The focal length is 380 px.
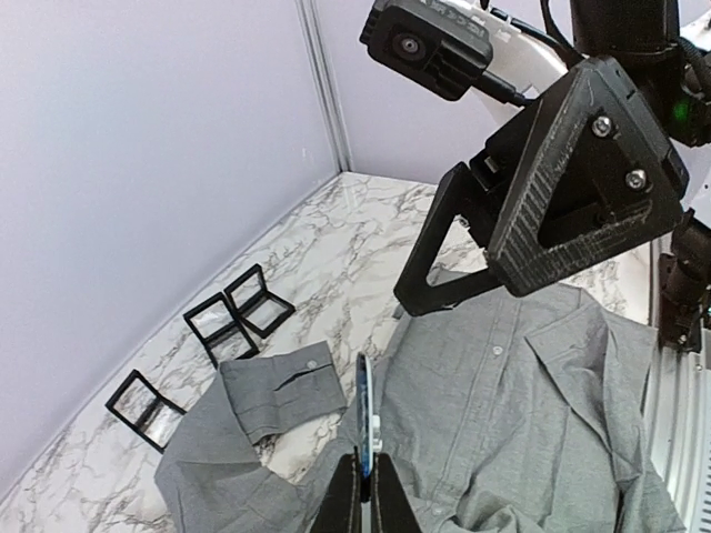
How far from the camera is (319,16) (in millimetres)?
695

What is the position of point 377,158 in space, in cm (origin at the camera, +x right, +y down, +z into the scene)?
(3.4, -28.0, 88.1)

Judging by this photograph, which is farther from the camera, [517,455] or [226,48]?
[226,48]

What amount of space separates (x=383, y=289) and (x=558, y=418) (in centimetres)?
31.4

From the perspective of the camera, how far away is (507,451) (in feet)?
1.078

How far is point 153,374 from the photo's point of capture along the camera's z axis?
1.697ft

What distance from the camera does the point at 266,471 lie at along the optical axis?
33.6cm

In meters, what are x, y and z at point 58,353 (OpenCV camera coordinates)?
(-0.490, 0.128, 0.457)

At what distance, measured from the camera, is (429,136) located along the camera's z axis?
75.7 centimetres

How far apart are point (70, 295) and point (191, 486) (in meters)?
0.359

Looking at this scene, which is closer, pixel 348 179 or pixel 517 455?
pixel 517 455

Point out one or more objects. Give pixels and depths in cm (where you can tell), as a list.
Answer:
- thin white disc brooch (363,411)
- grey button-up shirt (522,389): 38.1 cm
- marble bench (333,244): 68.4 cm

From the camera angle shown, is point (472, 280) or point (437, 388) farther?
point (437, 388)

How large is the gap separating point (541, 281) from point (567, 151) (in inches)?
1.57

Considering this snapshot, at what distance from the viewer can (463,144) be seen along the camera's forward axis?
2.367ft

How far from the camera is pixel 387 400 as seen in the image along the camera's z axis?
0.389 meters

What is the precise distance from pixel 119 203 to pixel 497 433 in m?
0.622

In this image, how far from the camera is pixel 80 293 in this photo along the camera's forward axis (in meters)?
0.480
